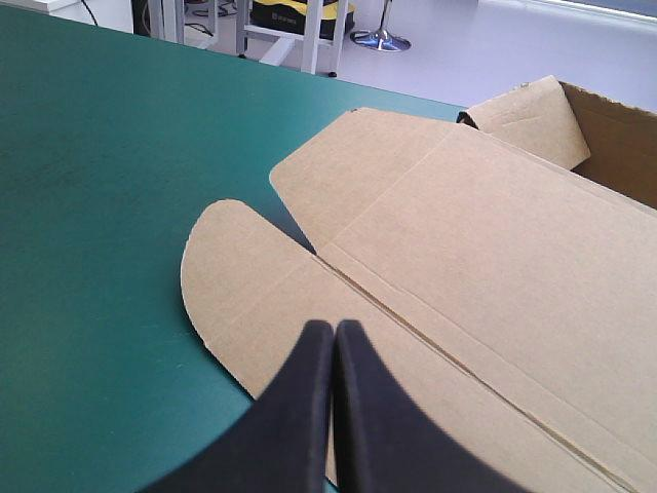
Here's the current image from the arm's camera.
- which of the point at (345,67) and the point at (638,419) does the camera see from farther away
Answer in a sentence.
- The farther one is the point at (345,67).
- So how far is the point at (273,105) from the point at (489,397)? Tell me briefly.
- approx 46.4 cm
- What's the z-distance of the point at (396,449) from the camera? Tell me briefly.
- Roughly 6.9 cm from the viewpoint.
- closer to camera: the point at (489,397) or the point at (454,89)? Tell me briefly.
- Should be the point at (489,397).
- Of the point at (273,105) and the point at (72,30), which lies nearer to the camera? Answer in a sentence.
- The point at (273,105) is closer to the camera.
